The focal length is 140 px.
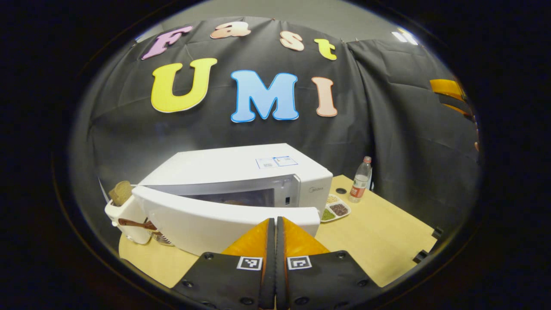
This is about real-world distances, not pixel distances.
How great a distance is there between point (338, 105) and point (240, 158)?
795mm

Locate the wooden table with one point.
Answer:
(378,241)

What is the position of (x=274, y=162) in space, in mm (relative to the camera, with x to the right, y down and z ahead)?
(-5, 16, 333)

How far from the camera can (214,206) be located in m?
0.150

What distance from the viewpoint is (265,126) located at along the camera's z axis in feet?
2.225

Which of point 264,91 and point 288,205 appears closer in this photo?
point 288,205

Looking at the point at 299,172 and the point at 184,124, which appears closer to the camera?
the point at 299,172

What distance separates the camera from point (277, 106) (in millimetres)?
672

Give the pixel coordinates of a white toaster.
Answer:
[125, 215]

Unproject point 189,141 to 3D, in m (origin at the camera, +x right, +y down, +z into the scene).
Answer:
(-0.399, -0.083, 0.539)

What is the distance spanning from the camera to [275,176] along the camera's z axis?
26.0 cm

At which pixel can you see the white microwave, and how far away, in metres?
(241, 172), 0.275 metres

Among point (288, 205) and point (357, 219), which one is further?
point (357, 219)

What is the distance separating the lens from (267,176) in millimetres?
259

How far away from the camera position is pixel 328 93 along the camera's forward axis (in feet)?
2.496

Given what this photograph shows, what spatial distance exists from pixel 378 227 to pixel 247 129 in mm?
759

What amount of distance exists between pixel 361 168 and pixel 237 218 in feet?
1.735

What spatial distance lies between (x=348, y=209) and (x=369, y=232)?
0.511 ft

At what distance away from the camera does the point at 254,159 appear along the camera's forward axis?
34.8 centimetres

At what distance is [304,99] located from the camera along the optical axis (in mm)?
720

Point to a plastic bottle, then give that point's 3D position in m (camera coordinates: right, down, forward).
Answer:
(361, 181), at (0.350, 0.115, 0.481)
